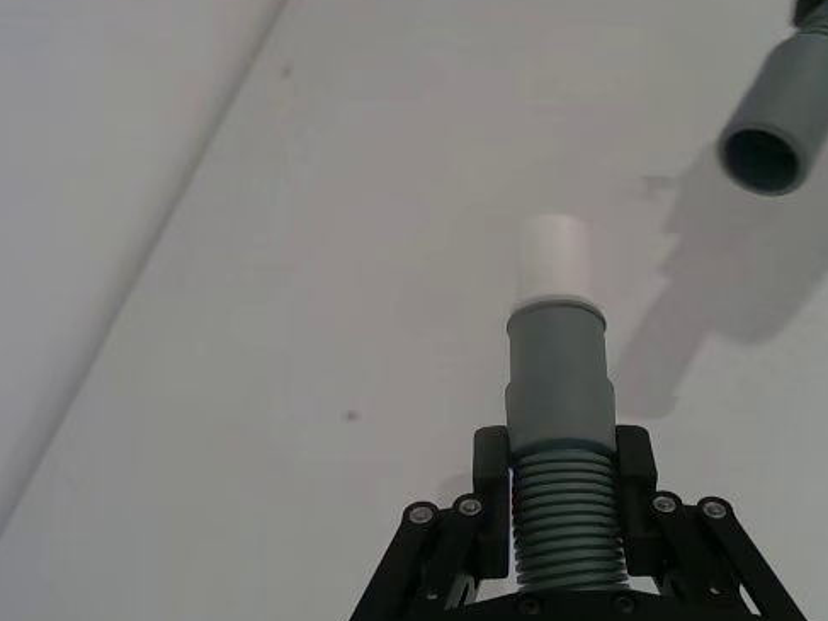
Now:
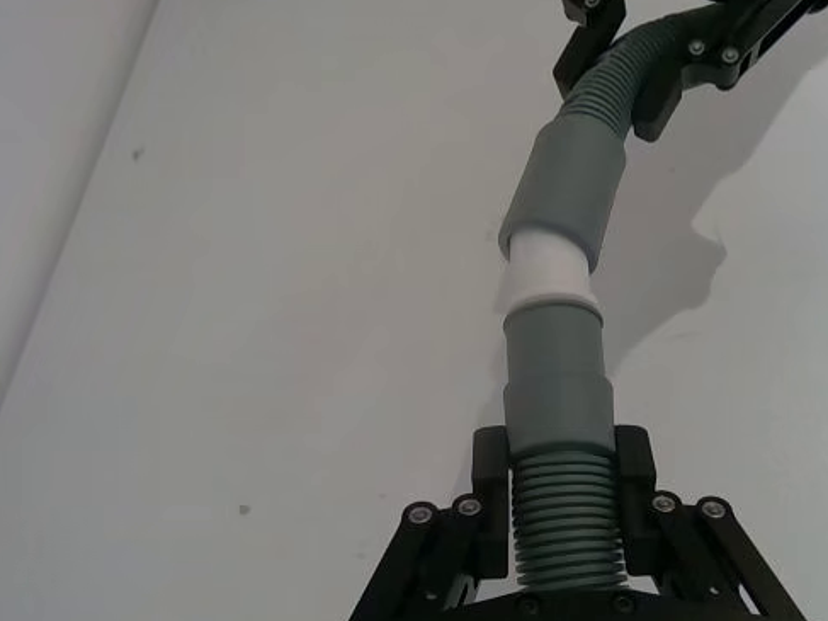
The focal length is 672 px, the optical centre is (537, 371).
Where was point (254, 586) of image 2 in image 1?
[354, 491]
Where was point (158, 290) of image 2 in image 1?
[295, 204]
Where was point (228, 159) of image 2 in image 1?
[375, 90]
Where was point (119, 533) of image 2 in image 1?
[234, 422]
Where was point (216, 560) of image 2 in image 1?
[321, 462]
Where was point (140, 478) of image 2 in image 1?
[258, 375]
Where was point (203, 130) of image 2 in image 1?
[353, 60]
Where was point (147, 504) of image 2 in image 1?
[262, 400]
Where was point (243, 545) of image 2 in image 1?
[349, 452]
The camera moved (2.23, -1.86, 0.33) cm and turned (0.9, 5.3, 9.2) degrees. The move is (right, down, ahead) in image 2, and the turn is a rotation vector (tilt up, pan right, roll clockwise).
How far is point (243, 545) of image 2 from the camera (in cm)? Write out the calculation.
Match in image 1: (349, 452)
Lens distortion: small
With the camera's turn undone = (349, 452) rotated by (-0.9, -5.3, -9.2) degrees = (297, 500)
Disparity in x = 297 − 243 = 54 px
Pixels from centre = 297 − 537 = -240 px
Depth = (focal length × move right − pixels from centre × move ahead) / disparity = (672 × 2.23 − (-240) × 0.33) / 54 = (1498.56 − (-79.2)) / 54 = 1577.76 / 54 = 29.2 cm
